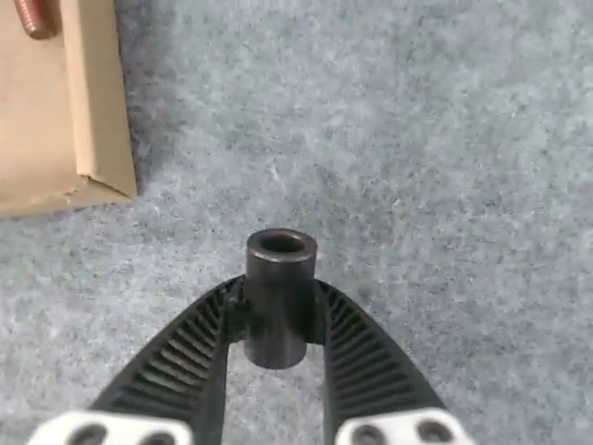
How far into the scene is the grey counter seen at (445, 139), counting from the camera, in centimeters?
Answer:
approximately 16.0 centimeters
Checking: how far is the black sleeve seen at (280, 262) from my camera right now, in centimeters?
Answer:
approximately 10.9 centimeters
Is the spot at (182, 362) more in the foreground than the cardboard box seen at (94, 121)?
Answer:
yes
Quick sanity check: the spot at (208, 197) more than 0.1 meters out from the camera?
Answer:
yes
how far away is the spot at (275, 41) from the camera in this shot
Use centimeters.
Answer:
approximately 16.4 centimeters
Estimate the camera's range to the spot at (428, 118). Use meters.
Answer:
approximately 0.160 meters
